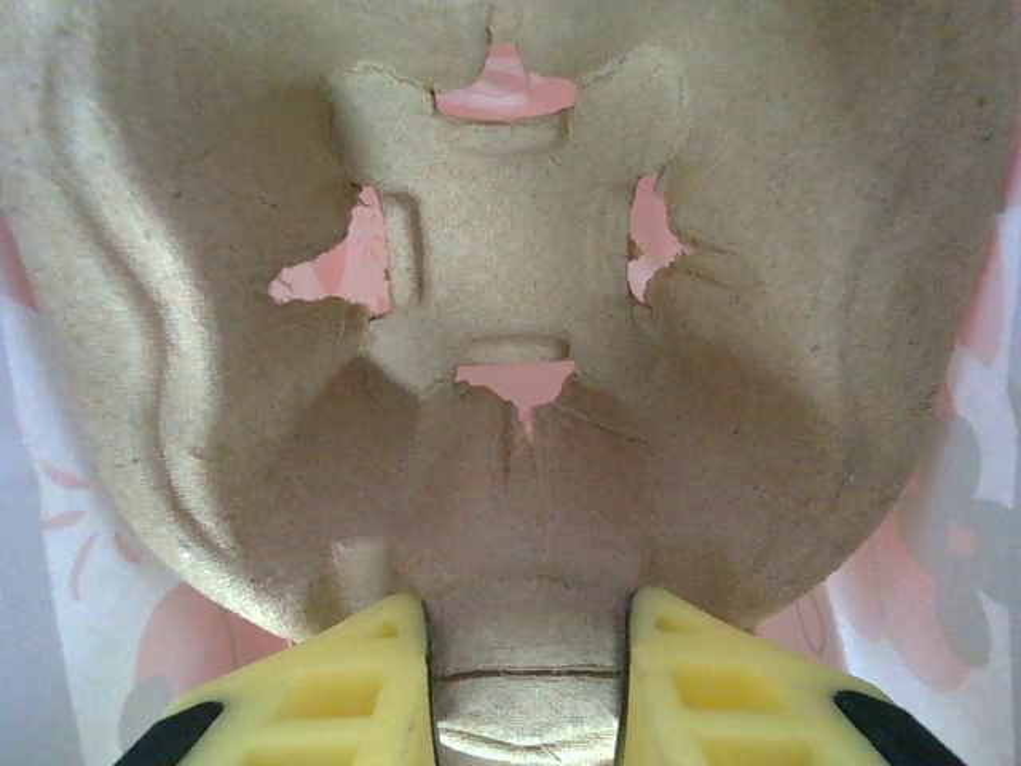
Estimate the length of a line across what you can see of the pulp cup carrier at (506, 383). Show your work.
True size ≈ 10.5 cm
Edge pixels: (72, 383), (940, 383)
Size in the image = 940 - 72 = 868 px
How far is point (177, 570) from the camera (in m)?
0.082
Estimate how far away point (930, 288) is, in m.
0.072
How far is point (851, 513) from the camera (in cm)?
8.3
